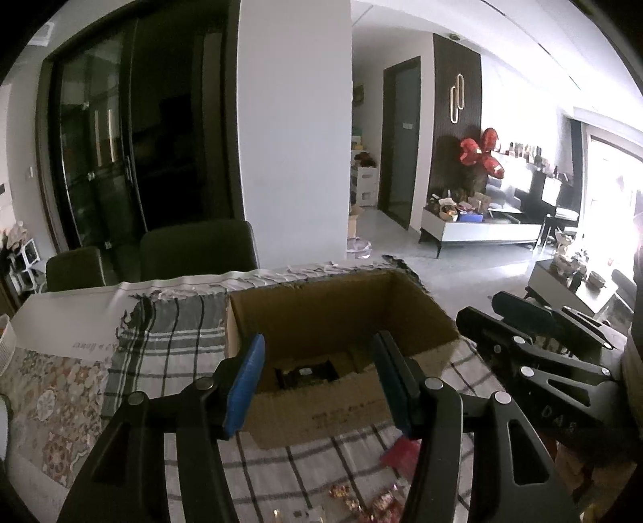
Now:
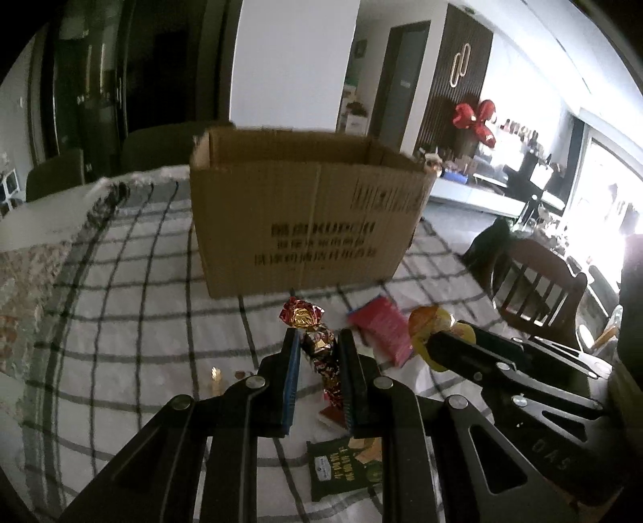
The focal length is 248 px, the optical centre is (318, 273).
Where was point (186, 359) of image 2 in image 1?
[249, 502]
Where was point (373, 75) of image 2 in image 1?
[375, 123]
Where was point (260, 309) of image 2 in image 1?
[306, 456]
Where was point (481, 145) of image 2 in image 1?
[490, 177]
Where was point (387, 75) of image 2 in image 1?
[389, 121]
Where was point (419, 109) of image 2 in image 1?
[426, 153]
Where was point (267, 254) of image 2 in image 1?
[309, 428]
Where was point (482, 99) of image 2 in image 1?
[484, 128]
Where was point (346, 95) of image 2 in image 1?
[353, 147]
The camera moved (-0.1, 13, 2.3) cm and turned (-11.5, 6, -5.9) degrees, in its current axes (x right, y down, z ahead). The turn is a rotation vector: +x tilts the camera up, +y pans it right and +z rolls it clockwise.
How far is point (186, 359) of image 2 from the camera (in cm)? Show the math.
In image 1: (249, 502)
Lens distortion: too large to triangulate
Estimated depth: about 19.7 cm
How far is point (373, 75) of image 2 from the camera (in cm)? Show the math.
In image 1: (375, 123)
Lens distortion: too large to triangulate
Estimated depth: about 261.9 cm
